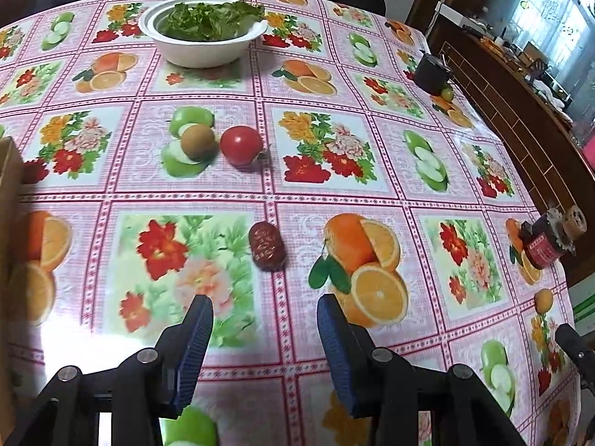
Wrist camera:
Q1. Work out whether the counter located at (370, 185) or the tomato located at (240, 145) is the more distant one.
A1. counter

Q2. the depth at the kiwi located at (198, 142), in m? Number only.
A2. 0.204

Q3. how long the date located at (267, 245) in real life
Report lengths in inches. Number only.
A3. 1.3

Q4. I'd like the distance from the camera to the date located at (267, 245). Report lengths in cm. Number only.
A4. 17.0

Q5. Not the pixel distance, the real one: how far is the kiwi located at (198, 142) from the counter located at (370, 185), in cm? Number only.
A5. 14.8

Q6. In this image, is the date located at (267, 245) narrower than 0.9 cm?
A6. No

